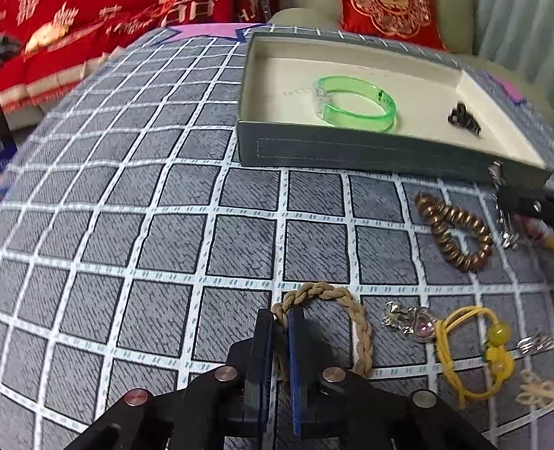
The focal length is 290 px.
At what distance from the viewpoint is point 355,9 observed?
2.544 ft

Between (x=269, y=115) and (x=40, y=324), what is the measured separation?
0.220m

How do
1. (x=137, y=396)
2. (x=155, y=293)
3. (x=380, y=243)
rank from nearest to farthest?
(x=137, y=396) < (x=155, y=293) < (x=380, y=243)

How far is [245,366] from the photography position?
8.2 centimetres

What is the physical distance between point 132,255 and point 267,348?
9.9 cm

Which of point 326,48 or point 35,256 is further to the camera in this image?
point 326,48

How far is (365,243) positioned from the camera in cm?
15.7

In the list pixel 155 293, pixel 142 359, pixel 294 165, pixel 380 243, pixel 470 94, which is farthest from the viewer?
pixel 470 94

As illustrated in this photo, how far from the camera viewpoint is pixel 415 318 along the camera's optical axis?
5.02 inches

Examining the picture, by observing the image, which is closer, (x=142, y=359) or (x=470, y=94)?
(x=142, y=359)

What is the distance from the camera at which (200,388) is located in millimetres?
68

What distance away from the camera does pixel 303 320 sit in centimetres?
10.6

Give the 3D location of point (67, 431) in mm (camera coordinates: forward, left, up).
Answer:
(84, 103, -97)

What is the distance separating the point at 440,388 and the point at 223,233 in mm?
141

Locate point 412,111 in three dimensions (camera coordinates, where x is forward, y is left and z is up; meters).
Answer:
(0.252, -0.134, 0.115)

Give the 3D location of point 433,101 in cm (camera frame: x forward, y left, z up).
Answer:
(27.9, -17.9, 14.7)

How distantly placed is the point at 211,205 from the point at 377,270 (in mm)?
101

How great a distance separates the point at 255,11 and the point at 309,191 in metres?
0.846

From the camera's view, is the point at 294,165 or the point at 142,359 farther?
the point at 294,165

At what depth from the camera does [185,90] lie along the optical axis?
258 millimetres

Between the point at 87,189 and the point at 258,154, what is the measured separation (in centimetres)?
12.5

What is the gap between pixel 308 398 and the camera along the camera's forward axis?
0.067 m

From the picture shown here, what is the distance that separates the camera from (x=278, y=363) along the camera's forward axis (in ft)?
0.377
